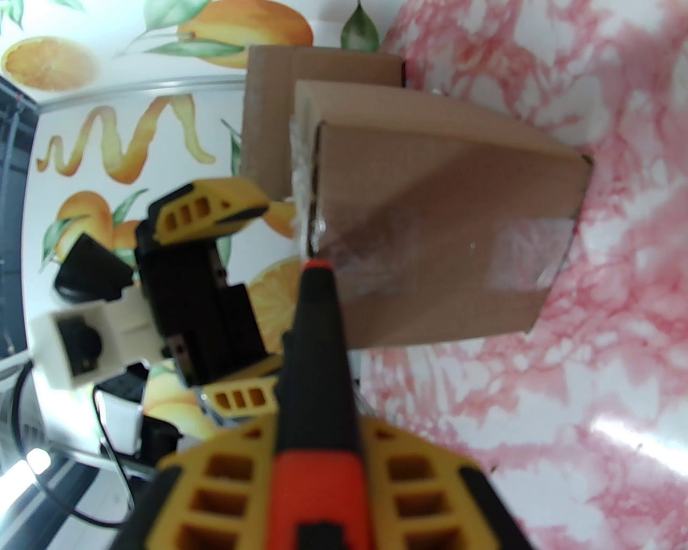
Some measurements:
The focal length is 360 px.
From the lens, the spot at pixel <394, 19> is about 0.503 metres away.
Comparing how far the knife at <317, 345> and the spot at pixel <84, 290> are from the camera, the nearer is the knife at <317, 345>.
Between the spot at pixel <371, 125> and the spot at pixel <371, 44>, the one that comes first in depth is the spot at pixel <371, 125>.
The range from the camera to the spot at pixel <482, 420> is 0.275 metres.
